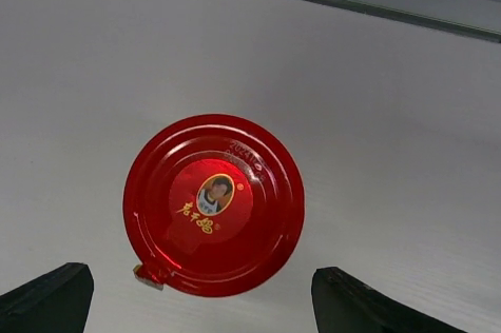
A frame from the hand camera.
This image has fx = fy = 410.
Prompt: The red lid: how wide, in centimeters? A rough figure will do.
Response: 7 cm

